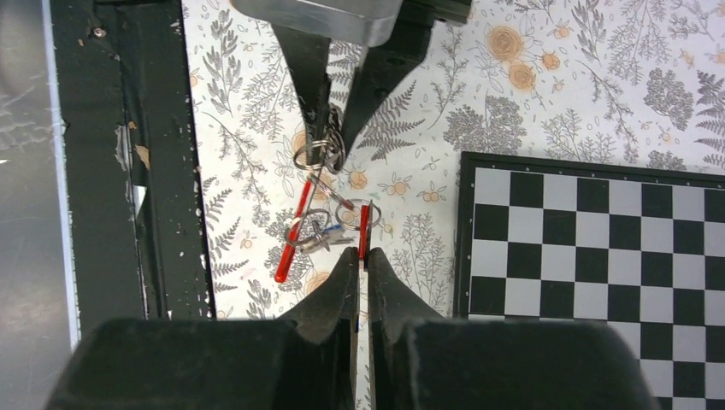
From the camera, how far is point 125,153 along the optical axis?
0.356 meters

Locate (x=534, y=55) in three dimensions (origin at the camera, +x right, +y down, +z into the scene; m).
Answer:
(0.185, -0.168, 0.402)

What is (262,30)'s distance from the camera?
14.93 inches

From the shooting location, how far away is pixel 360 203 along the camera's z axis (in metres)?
0.375

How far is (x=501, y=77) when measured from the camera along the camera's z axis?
1.303ft

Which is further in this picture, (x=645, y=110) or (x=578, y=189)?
(x=645, y=110)

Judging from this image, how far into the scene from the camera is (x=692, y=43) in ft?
1.375

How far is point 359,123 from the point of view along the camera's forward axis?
0.197 m

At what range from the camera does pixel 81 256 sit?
0.346 m

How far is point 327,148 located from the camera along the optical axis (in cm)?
21.6

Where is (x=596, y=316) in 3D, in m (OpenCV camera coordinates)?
(0.229, 0.107, 0.364)

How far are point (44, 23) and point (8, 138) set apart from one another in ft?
0.389

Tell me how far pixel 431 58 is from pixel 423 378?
406 mm

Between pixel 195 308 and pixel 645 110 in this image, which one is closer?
pixel 195 308

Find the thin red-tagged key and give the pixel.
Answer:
(362, 224)

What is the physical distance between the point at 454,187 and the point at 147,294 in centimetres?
32.0

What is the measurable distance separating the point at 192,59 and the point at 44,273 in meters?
0.249
